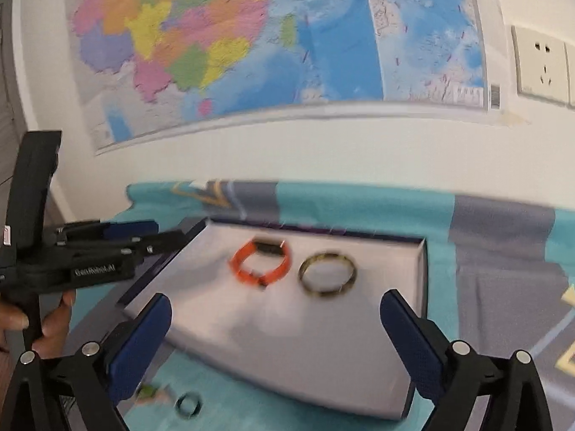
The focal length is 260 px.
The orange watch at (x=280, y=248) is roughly 68 mm across.
